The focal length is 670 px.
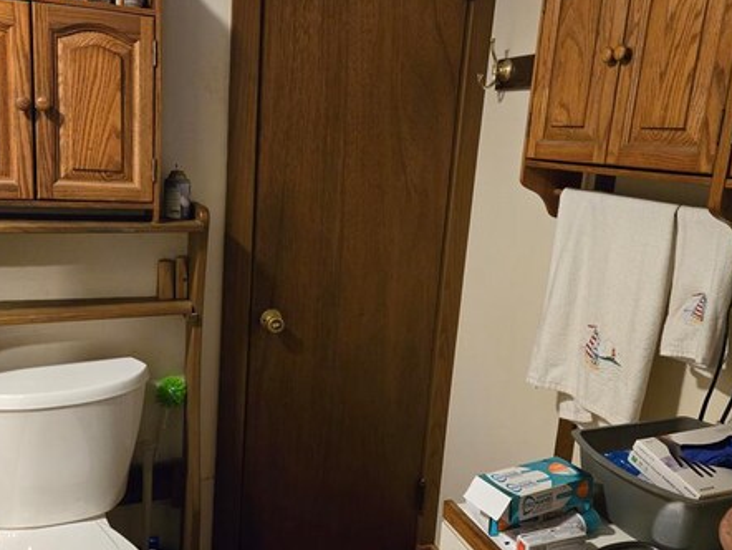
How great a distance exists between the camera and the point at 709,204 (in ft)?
3.62

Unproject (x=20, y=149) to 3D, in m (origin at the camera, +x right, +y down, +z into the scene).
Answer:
(-0.76, -0.27, 1.45)

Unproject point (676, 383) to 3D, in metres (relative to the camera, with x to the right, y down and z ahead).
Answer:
(0.68, 0.24, 1.48)

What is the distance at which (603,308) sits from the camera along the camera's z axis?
1.41 m

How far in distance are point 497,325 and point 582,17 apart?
96 centimetres

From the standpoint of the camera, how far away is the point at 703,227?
1.22m

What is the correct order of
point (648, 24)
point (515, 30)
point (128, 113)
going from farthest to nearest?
point (515, 30) > point (128, 113) > point (648, 24)

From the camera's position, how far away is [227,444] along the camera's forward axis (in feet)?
6.68

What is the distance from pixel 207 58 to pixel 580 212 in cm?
104

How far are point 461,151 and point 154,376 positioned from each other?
1.14m

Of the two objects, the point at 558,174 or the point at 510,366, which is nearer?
the point at 558,174

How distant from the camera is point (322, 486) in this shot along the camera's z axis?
222cm

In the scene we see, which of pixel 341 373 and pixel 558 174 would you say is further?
pixel 341 373

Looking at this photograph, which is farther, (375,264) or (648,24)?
(375,264)

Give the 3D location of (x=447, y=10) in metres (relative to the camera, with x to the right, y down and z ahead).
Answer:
(0.24, -0.79, 2.01)

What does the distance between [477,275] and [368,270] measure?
0.35m

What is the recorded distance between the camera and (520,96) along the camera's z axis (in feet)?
6.26

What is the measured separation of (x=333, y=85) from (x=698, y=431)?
4.25ft

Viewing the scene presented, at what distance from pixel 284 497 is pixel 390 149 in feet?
3.80

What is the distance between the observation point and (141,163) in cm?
155

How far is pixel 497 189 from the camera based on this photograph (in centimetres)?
202

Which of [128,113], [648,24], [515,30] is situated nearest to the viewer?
[648,24]

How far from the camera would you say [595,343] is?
143 cm
